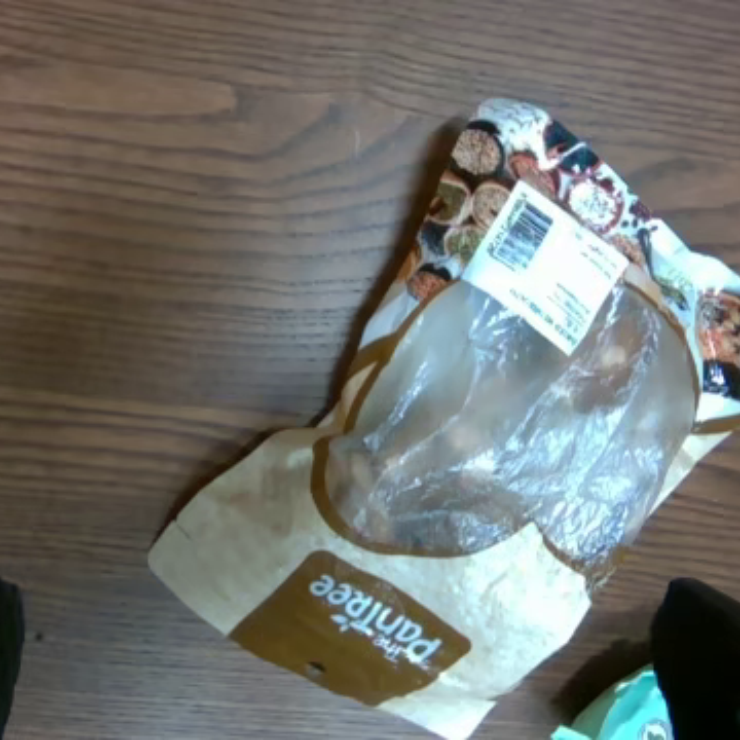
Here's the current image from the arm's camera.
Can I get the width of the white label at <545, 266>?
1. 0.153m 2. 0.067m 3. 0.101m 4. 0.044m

4

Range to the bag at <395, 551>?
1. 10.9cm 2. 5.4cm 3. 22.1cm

3

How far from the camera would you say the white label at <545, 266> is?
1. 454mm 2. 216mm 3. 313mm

2

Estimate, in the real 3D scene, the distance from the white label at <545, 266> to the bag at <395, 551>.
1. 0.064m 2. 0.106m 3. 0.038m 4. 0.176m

2

